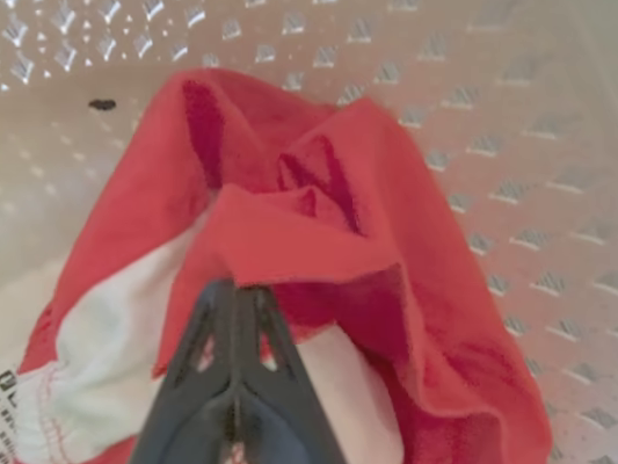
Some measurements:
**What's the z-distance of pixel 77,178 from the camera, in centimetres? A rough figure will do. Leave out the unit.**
16

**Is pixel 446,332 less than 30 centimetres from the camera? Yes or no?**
Yes

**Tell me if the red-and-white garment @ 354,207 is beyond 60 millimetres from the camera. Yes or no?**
Yes

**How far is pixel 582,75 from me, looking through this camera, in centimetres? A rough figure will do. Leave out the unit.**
10

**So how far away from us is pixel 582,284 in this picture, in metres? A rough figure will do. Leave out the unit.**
0.13

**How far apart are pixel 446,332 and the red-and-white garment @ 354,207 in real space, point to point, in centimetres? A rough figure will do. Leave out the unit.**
4

